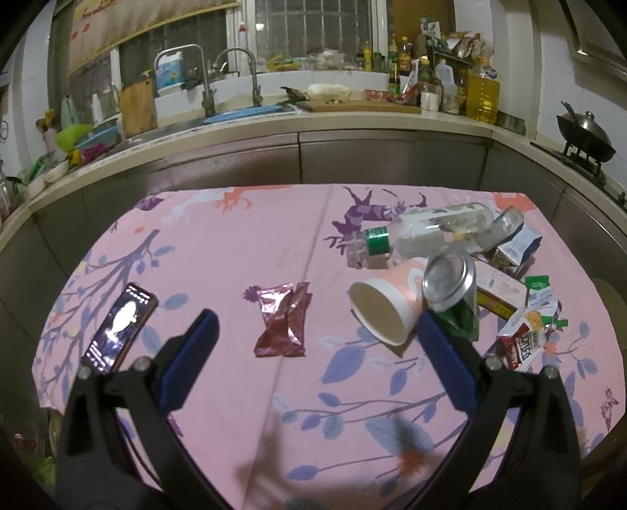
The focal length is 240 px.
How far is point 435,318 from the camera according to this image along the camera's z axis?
0.10 metres

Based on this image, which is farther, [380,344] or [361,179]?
[361,179]

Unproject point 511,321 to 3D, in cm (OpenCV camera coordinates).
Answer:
(20.9, 7.8, 18.9)

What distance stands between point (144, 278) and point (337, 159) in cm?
57.5

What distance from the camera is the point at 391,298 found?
0.20 meters

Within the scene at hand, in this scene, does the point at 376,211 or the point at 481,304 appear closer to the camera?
the point at 481,304

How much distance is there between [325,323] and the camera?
25.6cm

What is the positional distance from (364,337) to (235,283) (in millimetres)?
177

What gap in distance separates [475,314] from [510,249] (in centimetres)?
16.3

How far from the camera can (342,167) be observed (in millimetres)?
683

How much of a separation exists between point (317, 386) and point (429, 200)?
405mm

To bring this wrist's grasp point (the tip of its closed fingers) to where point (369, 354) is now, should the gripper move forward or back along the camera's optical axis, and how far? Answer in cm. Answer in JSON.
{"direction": "forward", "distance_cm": 9.5}

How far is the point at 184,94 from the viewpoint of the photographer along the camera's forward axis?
0.81 meters

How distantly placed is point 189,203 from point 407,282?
493mm

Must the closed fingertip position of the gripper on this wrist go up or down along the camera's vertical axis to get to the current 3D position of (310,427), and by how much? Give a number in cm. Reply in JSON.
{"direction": "down", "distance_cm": 12.5}

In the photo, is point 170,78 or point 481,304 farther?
point 170,78

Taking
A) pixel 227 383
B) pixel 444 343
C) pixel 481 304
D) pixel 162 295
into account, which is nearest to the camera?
pixel 444 343

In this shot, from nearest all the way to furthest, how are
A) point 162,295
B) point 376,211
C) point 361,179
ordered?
point 162,295, point 376,211, point 361,179

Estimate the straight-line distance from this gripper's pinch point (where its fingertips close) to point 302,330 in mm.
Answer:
123

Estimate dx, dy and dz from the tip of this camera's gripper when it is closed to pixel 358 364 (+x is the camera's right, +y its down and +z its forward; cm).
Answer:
(4.1, 8.0, 8.8)

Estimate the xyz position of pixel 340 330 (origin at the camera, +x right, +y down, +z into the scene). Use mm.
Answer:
(25, 87, 250)

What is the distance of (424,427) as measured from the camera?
0.532 ft

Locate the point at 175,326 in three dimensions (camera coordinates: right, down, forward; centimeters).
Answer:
(-17.6, 9.7, 25.2)

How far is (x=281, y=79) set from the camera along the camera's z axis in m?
0.88

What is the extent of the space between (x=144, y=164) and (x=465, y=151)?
1.08 metres

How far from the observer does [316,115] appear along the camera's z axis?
0.58 m

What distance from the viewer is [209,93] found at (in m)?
0.74
